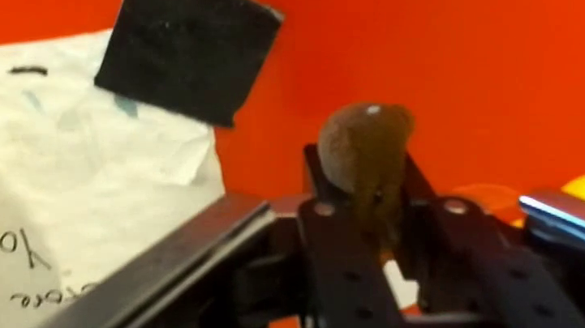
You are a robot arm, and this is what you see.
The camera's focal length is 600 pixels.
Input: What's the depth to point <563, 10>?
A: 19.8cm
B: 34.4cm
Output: A
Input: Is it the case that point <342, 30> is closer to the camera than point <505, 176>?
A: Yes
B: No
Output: A
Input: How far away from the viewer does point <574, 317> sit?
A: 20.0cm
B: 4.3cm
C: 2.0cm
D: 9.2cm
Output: D
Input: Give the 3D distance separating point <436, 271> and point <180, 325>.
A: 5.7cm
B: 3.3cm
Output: A
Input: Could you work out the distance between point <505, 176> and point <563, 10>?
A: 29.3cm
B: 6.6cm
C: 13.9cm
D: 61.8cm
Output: B
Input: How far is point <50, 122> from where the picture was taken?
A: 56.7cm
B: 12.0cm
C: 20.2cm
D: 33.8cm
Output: C
